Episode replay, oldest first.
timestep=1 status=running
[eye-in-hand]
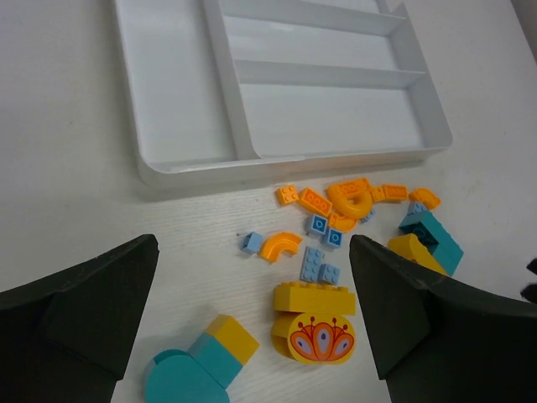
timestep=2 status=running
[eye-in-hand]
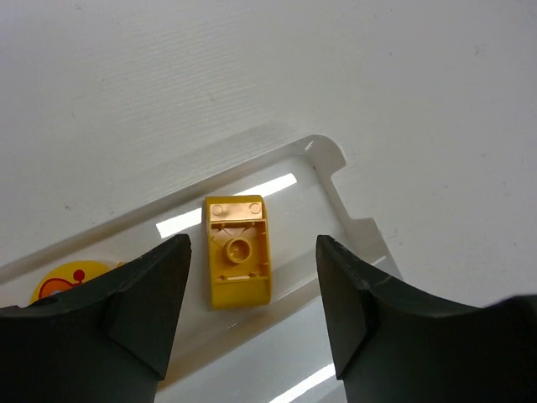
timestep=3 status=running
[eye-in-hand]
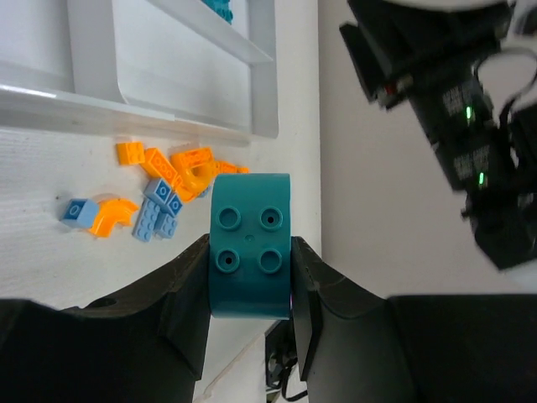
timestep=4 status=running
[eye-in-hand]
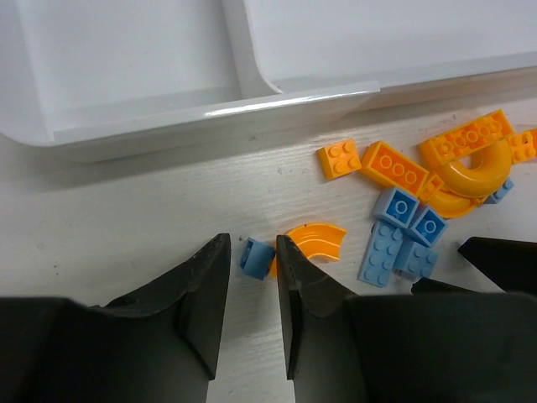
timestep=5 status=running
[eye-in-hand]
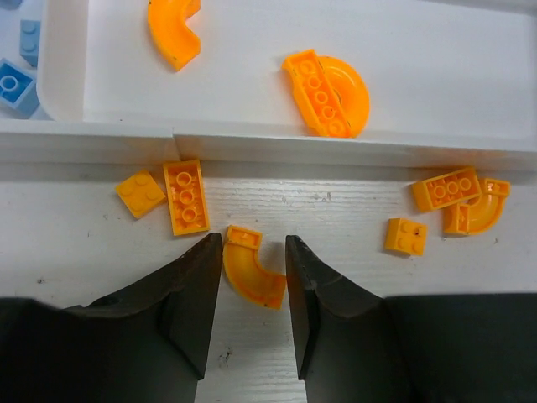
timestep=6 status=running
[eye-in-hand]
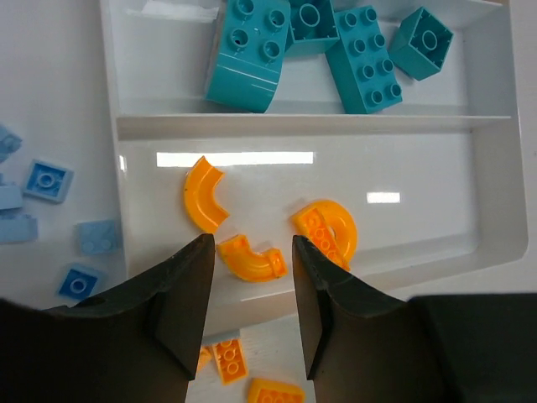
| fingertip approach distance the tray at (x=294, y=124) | 7.2 cm. |
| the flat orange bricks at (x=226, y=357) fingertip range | 7.8 cm. |
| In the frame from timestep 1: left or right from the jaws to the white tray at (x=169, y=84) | Left. |
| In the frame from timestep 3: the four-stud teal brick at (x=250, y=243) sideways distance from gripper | Left: 0.2 cm. |
